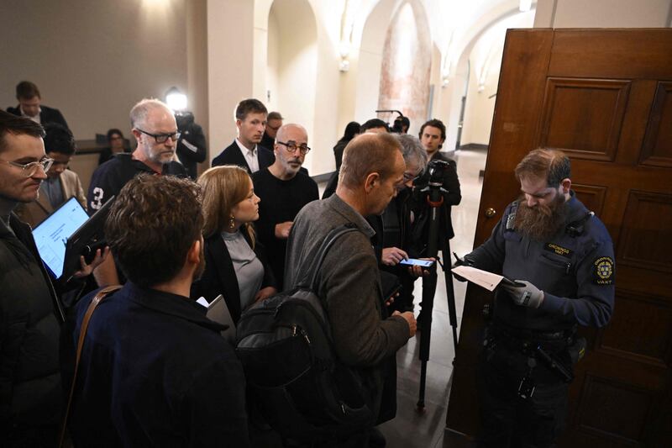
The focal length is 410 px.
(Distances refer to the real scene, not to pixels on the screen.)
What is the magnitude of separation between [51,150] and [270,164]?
156cm

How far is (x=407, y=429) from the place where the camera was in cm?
259

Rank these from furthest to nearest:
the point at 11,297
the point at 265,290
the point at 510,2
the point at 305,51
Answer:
the point at 510,2 → the point at 305,51 → the point at 265,290 → the point at 11,297

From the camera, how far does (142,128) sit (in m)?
2.39

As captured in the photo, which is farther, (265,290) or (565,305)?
(265,290)

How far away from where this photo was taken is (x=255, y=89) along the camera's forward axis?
725 centimetres

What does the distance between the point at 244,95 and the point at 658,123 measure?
426 cm

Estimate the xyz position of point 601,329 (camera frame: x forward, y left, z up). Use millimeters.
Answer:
(2199, -1425, -569)

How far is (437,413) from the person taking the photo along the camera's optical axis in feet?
8.99

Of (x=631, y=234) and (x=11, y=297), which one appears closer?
(x=11, y=297)

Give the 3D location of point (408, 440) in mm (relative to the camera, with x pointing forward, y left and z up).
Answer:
(2498, -444, -1318)

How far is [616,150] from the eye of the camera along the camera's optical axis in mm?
2016

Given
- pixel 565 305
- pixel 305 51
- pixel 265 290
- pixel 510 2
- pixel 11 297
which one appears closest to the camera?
pixel 11 297

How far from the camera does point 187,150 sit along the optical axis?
4445mm

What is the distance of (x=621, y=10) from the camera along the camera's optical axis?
2.36m

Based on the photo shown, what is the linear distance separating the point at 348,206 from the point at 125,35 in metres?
5.47

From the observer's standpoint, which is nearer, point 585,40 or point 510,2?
point 585,40

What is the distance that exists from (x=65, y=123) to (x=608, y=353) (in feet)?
18.0

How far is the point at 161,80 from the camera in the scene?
5.02 m

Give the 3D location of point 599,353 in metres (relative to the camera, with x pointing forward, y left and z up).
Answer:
(2.22, -1.43, -0.70)

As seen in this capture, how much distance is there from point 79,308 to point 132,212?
377 millimetres

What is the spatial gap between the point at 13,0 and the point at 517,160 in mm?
6691

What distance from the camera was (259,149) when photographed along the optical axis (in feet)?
12.0
